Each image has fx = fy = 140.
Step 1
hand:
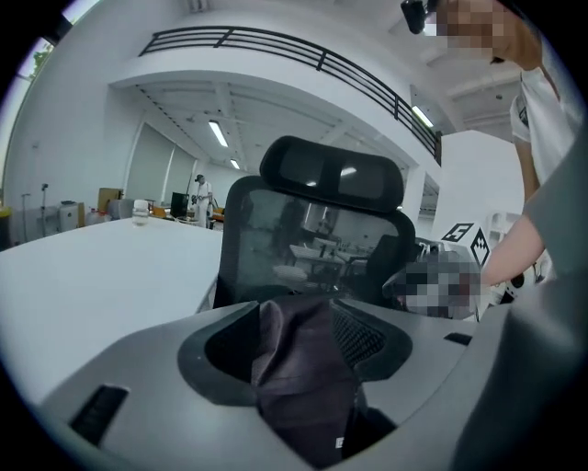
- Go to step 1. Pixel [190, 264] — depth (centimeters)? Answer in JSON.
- {"value_cm": 31.5}
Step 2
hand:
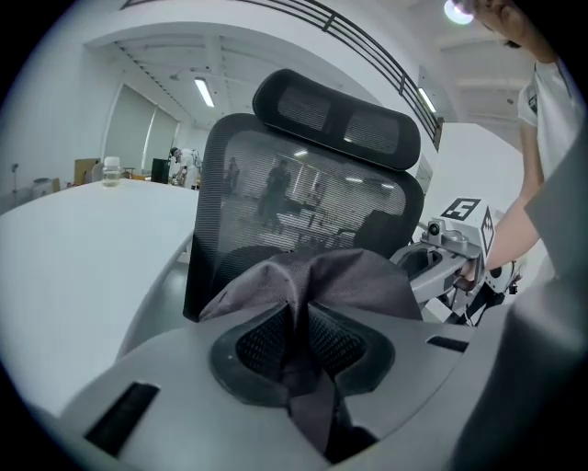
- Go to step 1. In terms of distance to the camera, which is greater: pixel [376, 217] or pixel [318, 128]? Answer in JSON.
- {"value": "pixel [318, 128]"}
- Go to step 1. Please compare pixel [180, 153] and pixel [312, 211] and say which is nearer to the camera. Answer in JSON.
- {"value": "pixel [312, 211]"}
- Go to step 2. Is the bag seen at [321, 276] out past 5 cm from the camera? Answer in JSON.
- {"value": true}
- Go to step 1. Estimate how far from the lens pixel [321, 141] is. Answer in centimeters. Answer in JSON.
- {"value_cm": 245.1}
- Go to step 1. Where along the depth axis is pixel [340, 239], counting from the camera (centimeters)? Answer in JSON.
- {"value_cm": 35.2}
